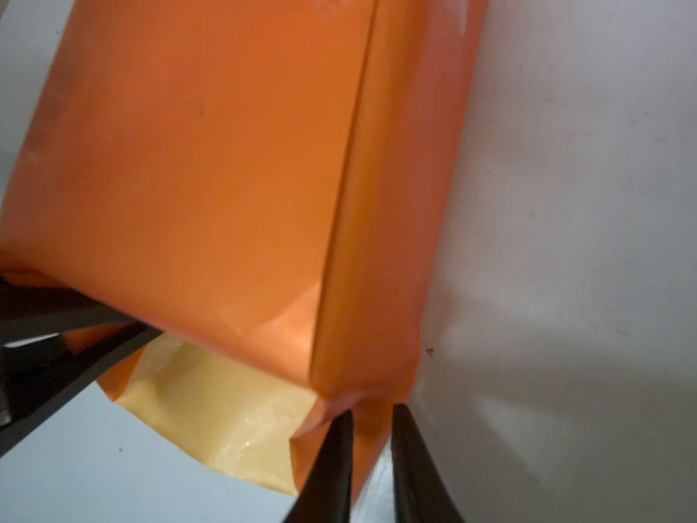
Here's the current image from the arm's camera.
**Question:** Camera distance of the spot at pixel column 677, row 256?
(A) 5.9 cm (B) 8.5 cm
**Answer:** B

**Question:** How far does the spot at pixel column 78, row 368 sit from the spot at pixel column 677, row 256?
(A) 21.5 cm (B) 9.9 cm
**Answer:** A

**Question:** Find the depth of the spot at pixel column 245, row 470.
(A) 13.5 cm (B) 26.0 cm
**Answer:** A

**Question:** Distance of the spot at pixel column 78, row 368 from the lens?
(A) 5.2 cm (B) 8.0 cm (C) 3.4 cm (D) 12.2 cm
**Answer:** D

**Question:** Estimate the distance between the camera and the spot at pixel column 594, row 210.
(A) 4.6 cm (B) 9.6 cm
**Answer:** B

